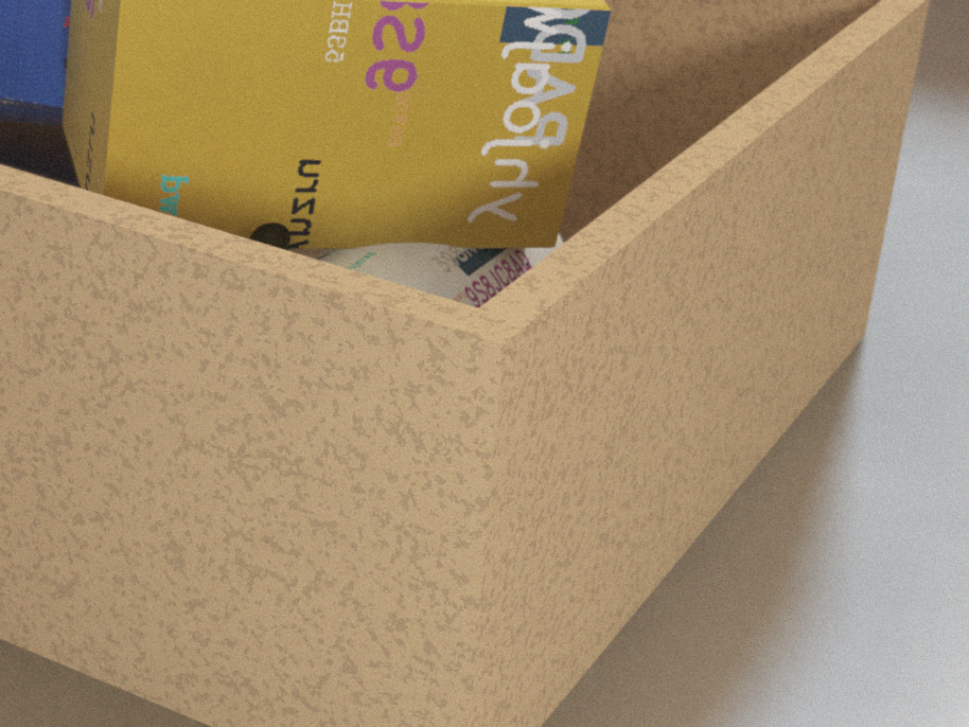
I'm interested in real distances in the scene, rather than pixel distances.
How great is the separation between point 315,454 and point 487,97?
0.148 meters

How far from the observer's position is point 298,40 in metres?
0.491

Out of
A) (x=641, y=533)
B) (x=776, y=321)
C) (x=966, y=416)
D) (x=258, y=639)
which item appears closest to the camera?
(x=258, y=639)

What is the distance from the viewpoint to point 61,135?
76.4 centimetres

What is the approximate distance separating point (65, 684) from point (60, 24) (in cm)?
19.9

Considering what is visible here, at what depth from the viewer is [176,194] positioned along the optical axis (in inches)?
19.93

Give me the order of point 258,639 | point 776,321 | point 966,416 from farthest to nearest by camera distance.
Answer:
point 966,416 > point 776,321 > point 258,639

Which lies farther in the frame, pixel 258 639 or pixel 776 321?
pixel 776 321

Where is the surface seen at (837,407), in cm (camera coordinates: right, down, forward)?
(11.3, 1.4, 62.1)

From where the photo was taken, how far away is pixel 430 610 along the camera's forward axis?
0.408 metres

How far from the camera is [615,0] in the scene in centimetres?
65.4

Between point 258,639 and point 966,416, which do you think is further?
point 966,416

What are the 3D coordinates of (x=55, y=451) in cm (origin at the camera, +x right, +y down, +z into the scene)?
(-9.8, 2.0, 44.2)

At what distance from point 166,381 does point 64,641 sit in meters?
0.085

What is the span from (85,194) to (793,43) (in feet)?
0.947

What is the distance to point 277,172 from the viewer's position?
512 mm

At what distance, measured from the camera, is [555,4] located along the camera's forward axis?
1.671 ft

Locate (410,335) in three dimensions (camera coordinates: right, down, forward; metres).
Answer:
(-0.015, -0.005, 0.383)

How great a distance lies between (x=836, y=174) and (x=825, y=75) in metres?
0.043

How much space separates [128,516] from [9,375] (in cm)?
4.2

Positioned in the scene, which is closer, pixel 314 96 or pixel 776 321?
pixel 314 96

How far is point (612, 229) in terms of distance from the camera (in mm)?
428

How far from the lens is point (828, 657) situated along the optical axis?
1.635 ft
